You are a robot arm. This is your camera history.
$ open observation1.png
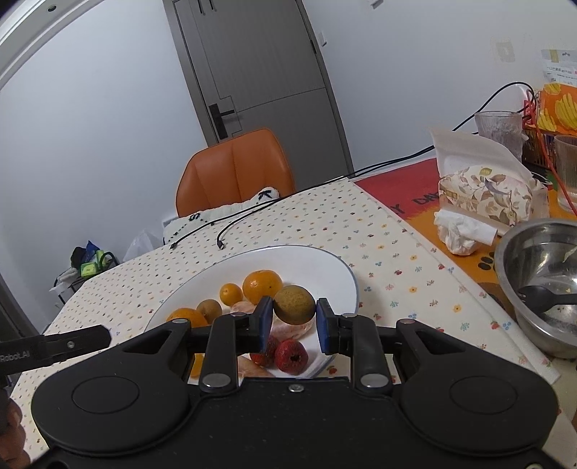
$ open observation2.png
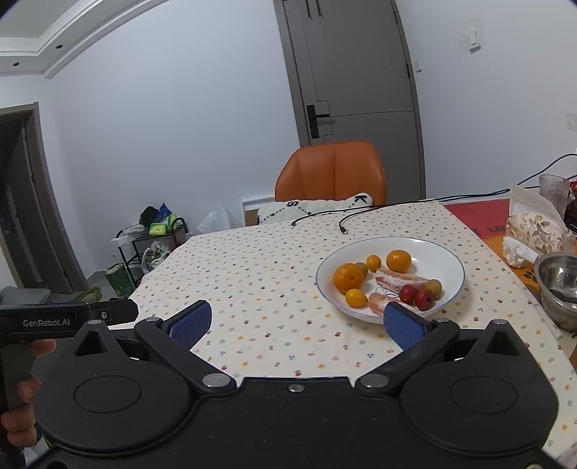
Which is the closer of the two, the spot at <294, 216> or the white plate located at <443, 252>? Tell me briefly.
Pretty sure it's the white plate located at <443, 252>.
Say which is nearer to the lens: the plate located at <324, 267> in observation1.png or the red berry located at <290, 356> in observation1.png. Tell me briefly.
The red berry is the nearer one.
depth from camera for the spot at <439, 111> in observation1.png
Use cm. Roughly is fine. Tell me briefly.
Roughly 78 cm.
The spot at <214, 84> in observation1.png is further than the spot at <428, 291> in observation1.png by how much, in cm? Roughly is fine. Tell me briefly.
Close to 123 cm.
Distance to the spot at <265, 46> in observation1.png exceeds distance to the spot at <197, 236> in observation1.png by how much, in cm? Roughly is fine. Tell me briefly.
It's 87 cm deeper.
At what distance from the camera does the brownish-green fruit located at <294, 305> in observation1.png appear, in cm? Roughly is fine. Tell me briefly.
It's roughly 13 cm from the lens.
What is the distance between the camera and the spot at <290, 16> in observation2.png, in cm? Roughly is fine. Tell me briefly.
142 cm.
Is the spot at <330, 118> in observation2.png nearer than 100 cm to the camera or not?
Nope
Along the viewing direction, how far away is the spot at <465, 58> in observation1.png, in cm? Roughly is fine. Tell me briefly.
Looks like 54 cm.
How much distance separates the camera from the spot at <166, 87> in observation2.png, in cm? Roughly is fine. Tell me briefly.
Close to 165 cm.
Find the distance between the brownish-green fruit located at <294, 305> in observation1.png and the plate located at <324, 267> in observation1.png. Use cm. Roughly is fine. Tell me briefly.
Looks like 13 cm.
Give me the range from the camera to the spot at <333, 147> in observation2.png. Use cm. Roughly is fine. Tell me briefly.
The spot at <333, 147> in observation2.png sits about 112 cm away.
